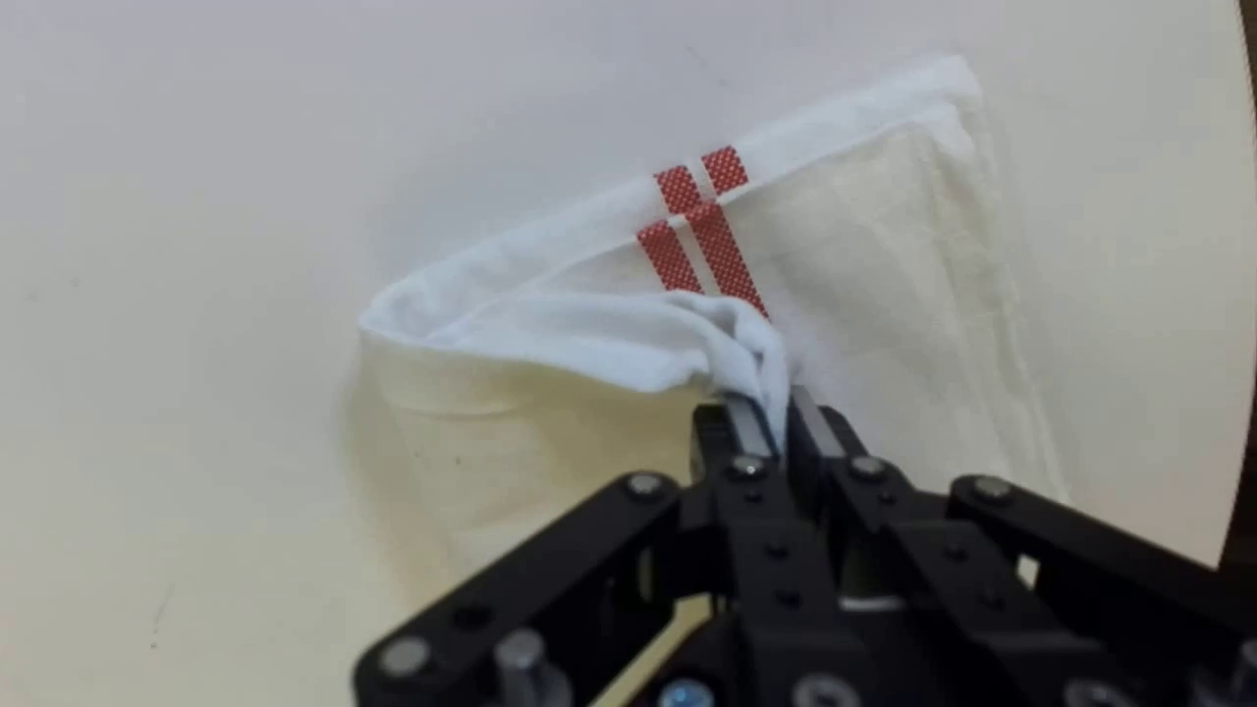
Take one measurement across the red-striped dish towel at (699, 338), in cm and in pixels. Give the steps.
Real size ≈ 19.5 cm
Edges: (390, 402), (1005, 276)
Size in the image = √((1005 - 390)² + (402 - 276)²) = 628 px
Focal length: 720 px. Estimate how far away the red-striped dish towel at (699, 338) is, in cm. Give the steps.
Depth = focal length × real size / size in the image = 720 × 19.5 / 628 = 22.4 cm
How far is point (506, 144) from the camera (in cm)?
20.7
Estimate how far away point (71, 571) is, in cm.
24.6
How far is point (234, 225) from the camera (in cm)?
20.9
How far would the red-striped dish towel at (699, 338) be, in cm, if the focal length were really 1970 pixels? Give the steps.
Depth = focal length × real size / size in the image = 1970 × 19.5 / 628 = 61.2 cm
